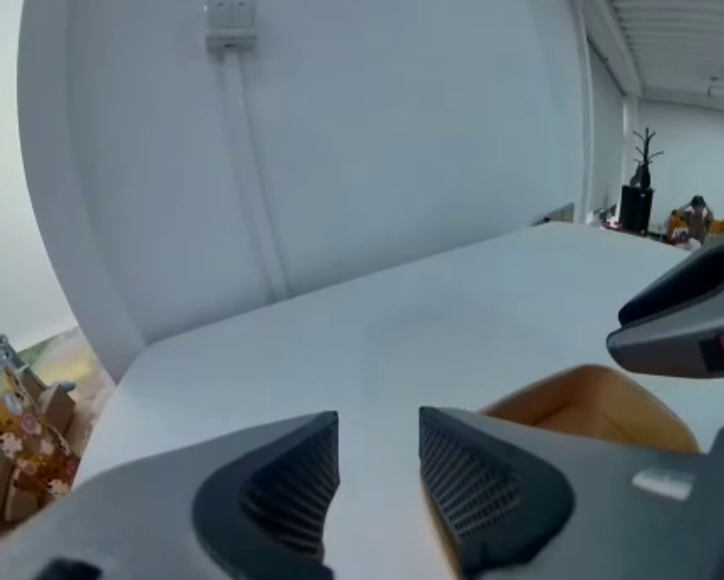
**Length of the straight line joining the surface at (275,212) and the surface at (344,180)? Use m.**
Approximately 0.152 m

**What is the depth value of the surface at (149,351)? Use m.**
Approximately 0.358 m

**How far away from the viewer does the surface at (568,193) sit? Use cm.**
Approximately 113.4 cm

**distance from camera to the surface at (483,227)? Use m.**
Approximately 0.741 m

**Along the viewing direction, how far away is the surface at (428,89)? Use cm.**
Approximately 50.6 cm

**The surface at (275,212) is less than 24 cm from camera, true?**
No

